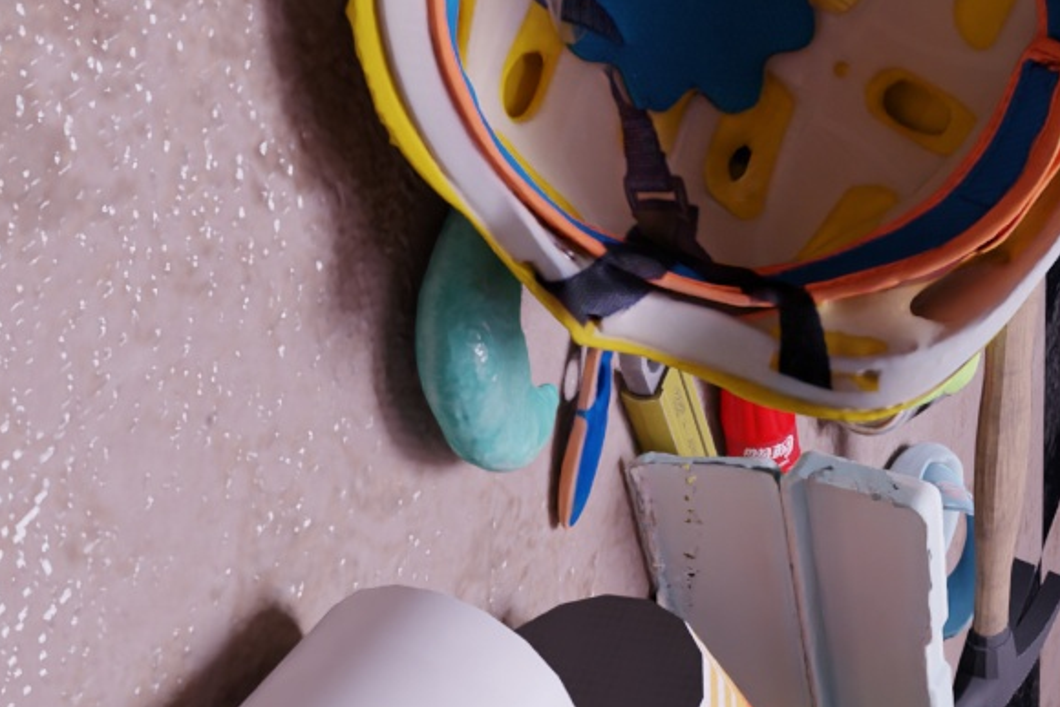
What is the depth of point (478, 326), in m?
0.536
